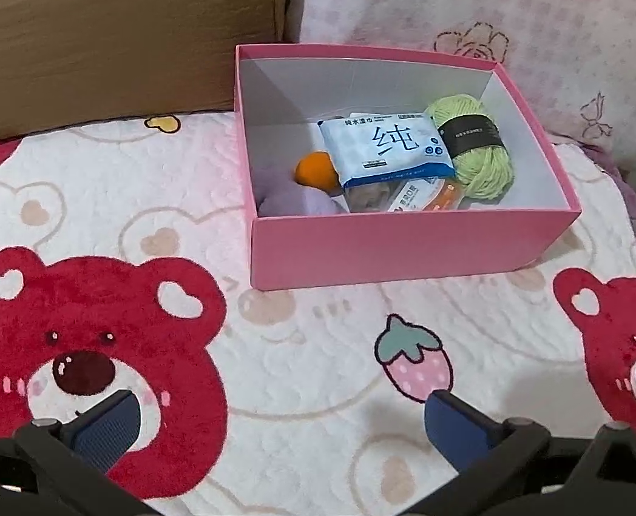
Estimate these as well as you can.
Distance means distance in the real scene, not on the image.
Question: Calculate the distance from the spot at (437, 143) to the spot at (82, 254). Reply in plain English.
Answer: The spot at (437, 143) and the spot at (82, 254) sit about 13.7 in from each other.

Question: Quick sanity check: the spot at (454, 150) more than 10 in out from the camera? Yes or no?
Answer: Yes.

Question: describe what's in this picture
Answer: An open pink box holding a ball of yarn, a blue and white packet and a few other small items sits on a white quilted cover with red bear faces, with two dark gripper jaws at the bottom edge.

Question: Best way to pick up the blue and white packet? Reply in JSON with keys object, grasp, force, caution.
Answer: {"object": "blue and white packet", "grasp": "come from above and pinch it across its narrower side", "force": "gentle", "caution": "soft packaging may deform, and avoid dragging the items next to it"}

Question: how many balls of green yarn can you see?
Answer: just one

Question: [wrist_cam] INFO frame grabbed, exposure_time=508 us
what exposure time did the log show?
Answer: The log shows an exposure time of 508 us.

